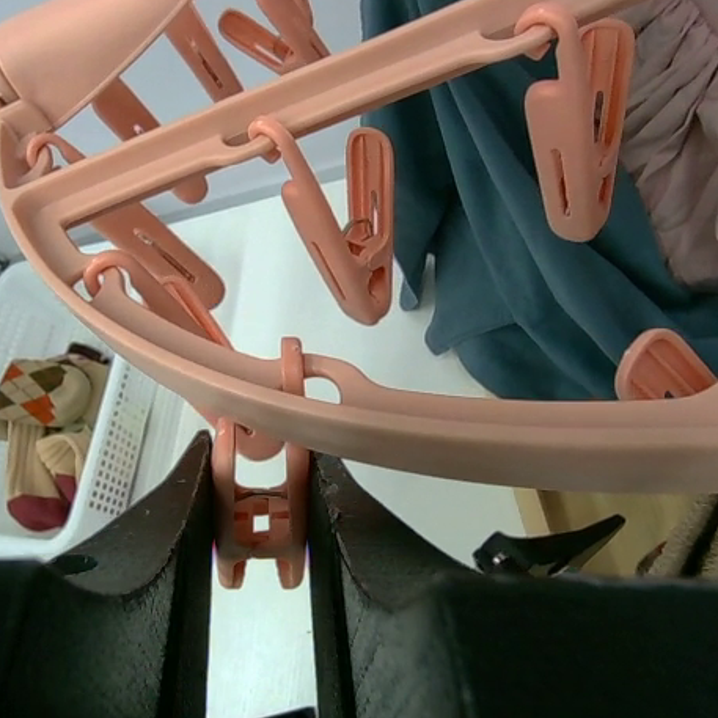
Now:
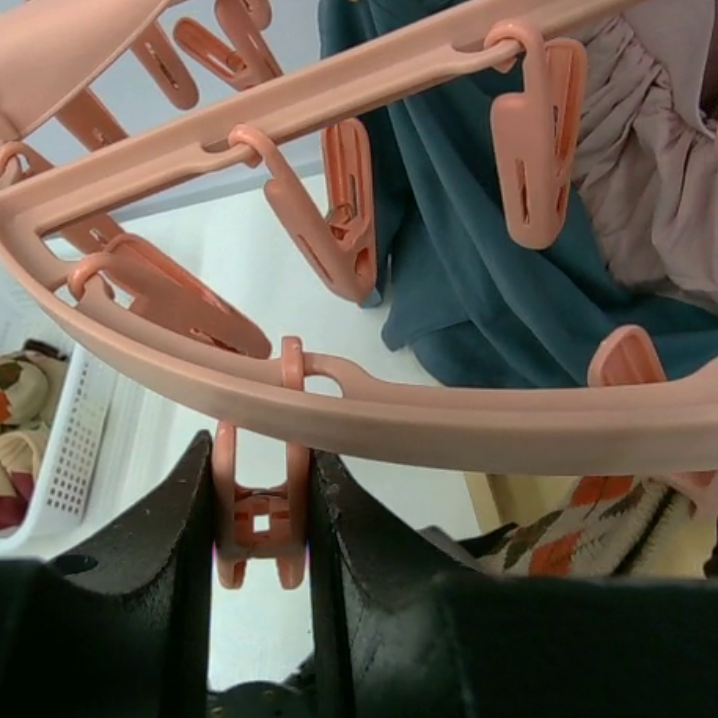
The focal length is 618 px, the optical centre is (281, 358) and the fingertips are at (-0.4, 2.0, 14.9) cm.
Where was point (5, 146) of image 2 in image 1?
[36, 137]
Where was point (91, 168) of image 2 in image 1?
[116, 161]
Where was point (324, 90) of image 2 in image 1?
[347, 81]
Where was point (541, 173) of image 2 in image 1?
[580, 163]
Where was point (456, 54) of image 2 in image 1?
[484, 41]
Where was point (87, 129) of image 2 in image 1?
[124, 122]
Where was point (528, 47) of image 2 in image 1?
[561, 33]
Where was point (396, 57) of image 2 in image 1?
[422, 45]
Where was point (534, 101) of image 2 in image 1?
[570, 89]
